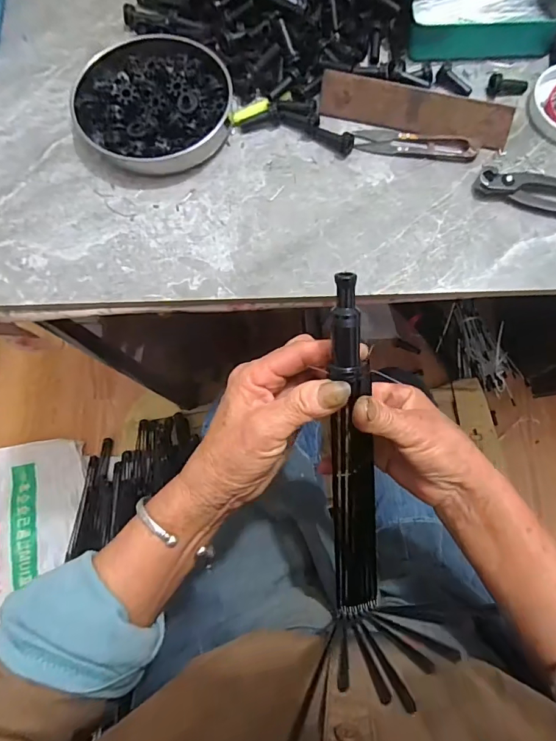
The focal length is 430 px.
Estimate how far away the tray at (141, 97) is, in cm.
39.8
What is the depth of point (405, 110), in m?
0.402
